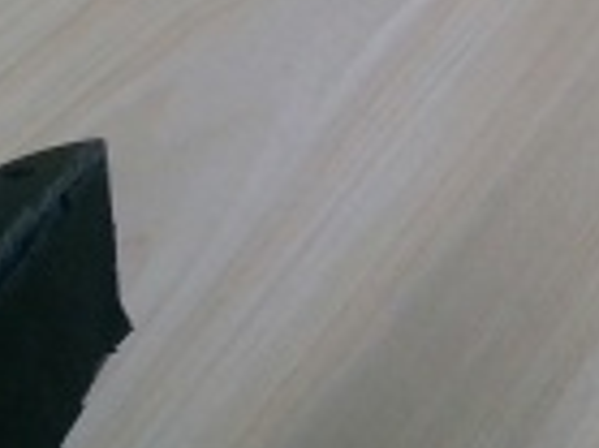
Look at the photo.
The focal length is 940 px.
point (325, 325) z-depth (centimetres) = 19.6
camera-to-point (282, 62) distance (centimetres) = 22.2
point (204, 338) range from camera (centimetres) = 19.5
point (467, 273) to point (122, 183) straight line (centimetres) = 7.7
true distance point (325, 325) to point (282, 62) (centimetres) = 6.5
